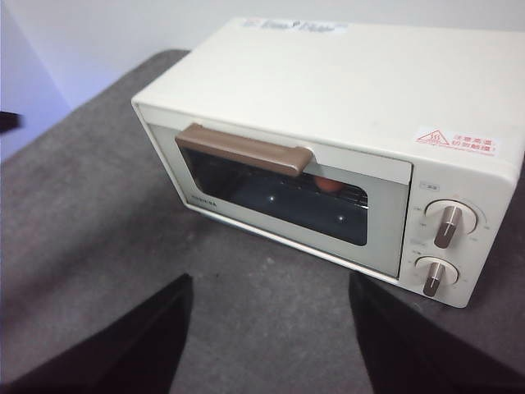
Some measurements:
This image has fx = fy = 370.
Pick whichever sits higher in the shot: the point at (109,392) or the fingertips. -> The fingertips are higher in the shot.
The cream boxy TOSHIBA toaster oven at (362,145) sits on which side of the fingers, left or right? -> Right!
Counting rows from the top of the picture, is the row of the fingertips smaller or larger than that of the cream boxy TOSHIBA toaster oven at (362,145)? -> The row number is larger for the fingertips.
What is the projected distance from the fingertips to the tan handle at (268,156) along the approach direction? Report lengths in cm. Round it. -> That'd be 20 centimeters.
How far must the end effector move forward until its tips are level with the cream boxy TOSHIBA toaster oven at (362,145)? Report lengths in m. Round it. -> Estimated 0.17 meters.
